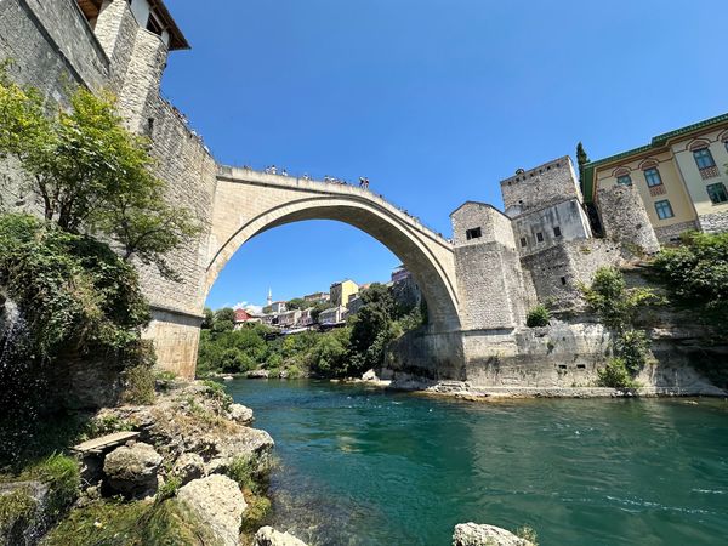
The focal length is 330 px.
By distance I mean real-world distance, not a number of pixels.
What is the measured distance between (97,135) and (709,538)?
8678mm

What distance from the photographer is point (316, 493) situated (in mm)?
5121

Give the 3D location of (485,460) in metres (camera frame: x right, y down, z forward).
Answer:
(2.43, 3.73, 6.53)

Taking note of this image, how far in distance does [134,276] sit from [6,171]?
8.79 ft

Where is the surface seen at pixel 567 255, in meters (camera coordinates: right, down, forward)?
(10.40, -0.90, 16.77)

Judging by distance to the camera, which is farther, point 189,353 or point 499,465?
point 189,353

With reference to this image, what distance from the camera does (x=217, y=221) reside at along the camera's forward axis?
33.3ft

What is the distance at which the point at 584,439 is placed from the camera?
24.4 feet

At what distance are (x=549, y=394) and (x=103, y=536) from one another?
1551 cm

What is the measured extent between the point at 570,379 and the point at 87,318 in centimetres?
1638

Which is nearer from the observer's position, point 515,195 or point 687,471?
point 687,471

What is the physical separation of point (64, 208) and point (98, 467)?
3414mm

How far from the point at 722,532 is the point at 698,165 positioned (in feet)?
63.1

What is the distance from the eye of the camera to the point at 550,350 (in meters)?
14.9

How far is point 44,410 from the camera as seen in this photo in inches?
150

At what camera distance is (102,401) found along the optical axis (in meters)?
4.27

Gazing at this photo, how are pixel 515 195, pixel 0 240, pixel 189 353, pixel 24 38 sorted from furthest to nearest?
1. pixel 515 195
2. pixel 189 353
3. pixel 24 38
4. pixel 0 240

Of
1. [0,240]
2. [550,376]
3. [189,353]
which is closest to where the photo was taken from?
[0,240]

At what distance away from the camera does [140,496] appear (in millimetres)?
3479

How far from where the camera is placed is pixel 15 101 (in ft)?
11.7

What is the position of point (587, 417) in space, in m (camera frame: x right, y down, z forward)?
(6.52, 4.22, 9.54)

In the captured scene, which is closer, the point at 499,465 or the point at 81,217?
the point at 81,217

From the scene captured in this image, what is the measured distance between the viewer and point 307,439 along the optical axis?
8484 mm
